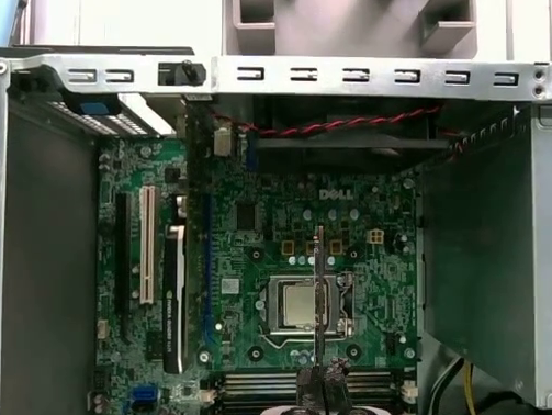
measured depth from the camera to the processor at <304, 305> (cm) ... 33
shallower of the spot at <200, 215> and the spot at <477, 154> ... spot at <477, 154>
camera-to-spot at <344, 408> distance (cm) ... 12
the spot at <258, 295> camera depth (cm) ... 33
